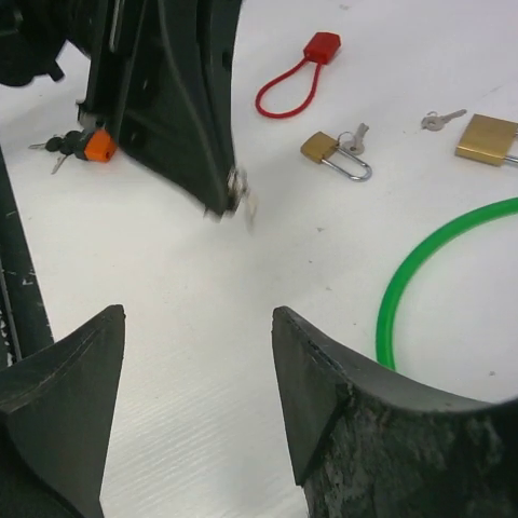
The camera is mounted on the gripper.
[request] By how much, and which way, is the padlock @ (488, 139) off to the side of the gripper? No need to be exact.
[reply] right by 0.26 m
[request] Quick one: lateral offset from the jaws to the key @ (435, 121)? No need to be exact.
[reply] right by 0.24 m
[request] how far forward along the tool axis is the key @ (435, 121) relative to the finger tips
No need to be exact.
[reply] 0.30 m
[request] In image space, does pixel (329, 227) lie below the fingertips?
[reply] no
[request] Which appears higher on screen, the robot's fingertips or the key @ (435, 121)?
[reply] the key @ (435, 121)
